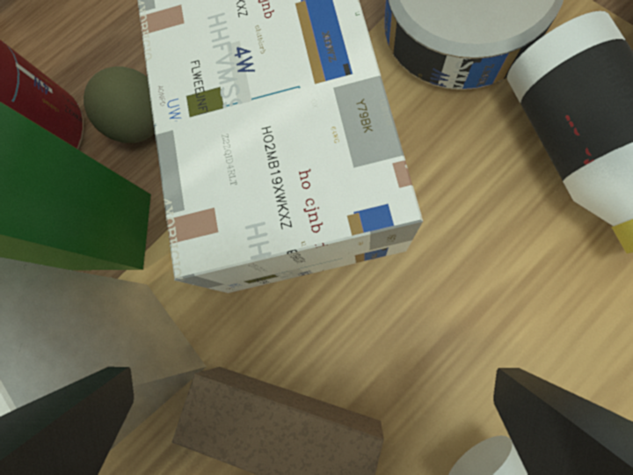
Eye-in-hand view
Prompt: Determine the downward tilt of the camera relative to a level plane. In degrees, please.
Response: 76

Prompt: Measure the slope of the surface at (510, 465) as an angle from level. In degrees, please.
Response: 32

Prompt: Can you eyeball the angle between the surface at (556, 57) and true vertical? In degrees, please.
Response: 51

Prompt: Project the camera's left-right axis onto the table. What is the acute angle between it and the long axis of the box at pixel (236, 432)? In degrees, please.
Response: 16

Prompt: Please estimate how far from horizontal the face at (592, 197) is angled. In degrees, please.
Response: 81

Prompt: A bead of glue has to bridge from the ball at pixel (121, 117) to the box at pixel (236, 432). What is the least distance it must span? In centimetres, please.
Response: 12.8

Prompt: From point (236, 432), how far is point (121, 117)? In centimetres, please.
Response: 16.1

